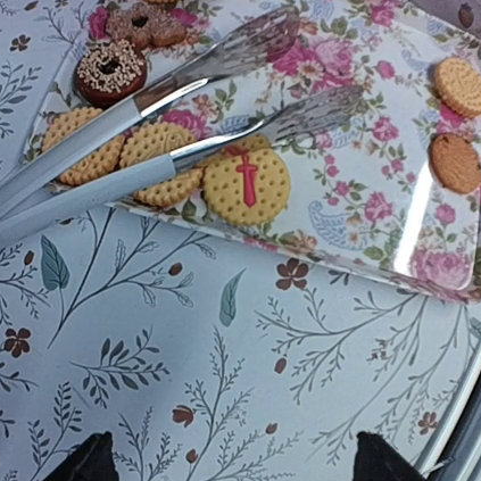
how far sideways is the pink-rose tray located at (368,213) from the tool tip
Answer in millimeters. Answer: 79 millimeters right, more or less.
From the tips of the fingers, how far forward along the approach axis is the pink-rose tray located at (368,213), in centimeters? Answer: About 14.7 centimeters, forward only.
